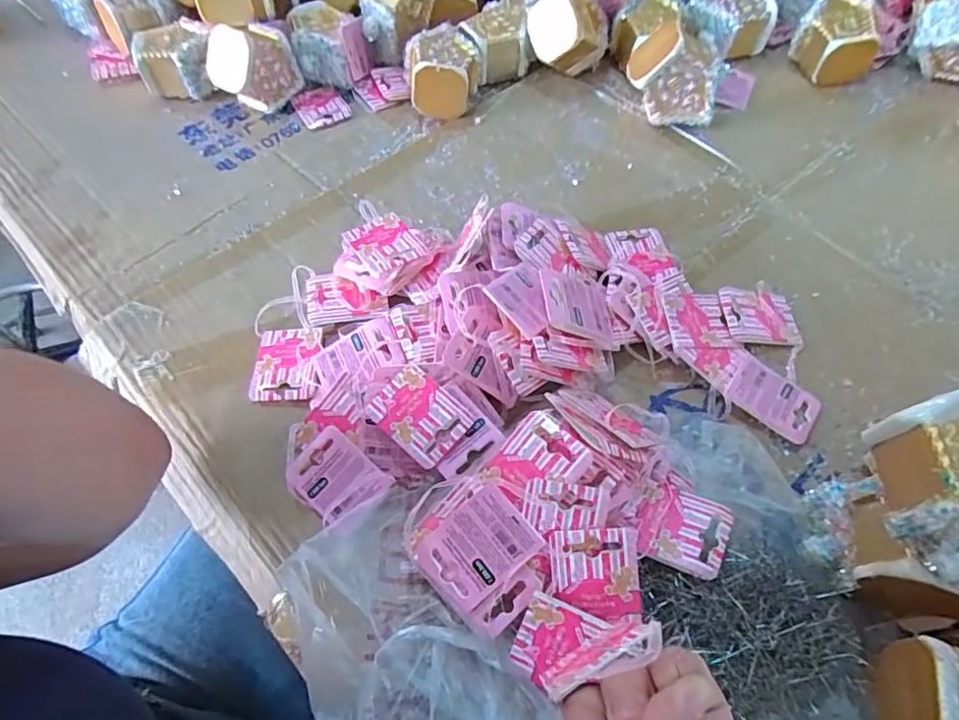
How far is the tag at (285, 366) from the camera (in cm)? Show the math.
Edge pixels: (286, 328), (286, 403)
Real size ≈ 5.3 cm
Size in the image = 403 − 328 = 75 px
Focal length ≈ 550 px
Distance from the camera = focal length × real size / size in the image = 550 × 5.3 / 75 = 38.9 cm
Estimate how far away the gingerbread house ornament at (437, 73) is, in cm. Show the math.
Edge pixels: (444, 23), (444, 122)
Real size ≈ 9.5 cm
Size in the image = 122 − 23 = 99 px
Distance from the camera = focal length × real size / size in the image = 550 × 9.5 / 99 = 52.8 cm
